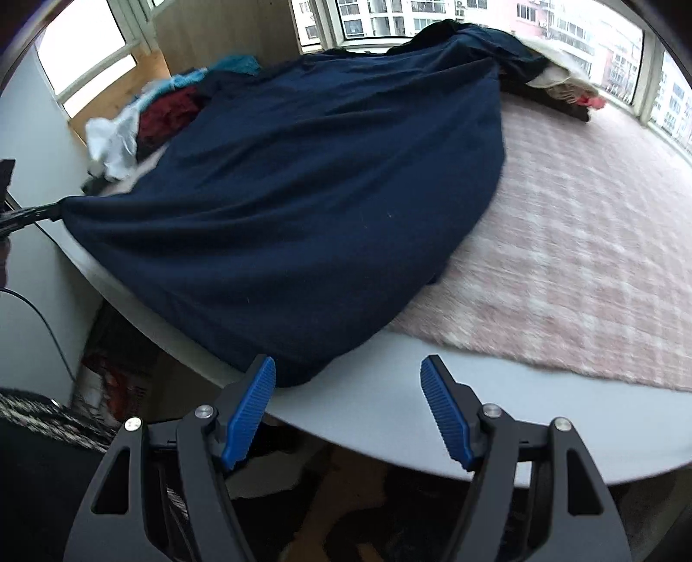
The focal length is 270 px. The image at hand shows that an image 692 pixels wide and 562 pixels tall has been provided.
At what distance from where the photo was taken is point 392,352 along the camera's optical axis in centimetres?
14.7

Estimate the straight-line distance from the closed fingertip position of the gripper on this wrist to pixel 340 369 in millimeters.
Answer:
22

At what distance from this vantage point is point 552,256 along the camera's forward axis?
0.151m

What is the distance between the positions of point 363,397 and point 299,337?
0.049 m

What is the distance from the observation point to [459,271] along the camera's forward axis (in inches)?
6.26

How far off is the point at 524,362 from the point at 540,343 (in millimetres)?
16

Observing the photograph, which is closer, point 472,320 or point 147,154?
point 472,320

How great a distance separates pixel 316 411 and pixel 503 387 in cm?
10.7

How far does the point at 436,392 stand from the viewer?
9.0 cm

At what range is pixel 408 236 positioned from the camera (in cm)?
14.7

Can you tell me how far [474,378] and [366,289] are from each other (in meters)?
0.078

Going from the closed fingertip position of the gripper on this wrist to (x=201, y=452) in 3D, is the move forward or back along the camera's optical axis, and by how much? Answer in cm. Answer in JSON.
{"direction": "back", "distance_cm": 7.7}

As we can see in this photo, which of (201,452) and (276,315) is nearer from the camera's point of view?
(201,452)

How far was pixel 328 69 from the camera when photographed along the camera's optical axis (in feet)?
1.142

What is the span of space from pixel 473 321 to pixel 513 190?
125 mm

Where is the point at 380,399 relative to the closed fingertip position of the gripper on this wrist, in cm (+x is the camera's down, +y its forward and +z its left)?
(2.5, 0.7, -1.7)

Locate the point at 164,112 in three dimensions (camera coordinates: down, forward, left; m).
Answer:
(-0.356, 0.355, 0.369)

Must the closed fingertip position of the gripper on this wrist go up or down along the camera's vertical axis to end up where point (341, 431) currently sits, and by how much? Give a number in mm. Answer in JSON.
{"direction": "down", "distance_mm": 42}

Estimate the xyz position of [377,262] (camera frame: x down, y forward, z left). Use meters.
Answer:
(-0.013, 0.141, -0.016)

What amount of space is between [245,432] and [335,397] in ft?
0.246

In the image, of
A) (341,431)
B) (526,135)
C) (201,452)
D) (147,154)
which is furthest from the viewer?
(147,154)

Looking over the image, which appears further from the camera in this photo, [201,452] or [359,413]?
[359,413]

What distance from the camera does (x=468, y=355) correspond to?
136 millimetres

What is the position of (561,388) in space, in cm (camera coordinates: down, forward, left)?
(6.0, 11.0, -12.6)

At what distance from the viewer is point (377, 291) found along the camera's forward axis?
13.9 centimetres

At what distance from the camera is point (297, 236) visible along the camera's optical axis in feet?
0.515

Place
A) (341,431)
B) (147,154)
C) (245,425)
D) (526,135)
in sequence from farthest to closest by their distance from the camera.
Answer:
(147,154) → (526,135) → (341,431) → (245,425)
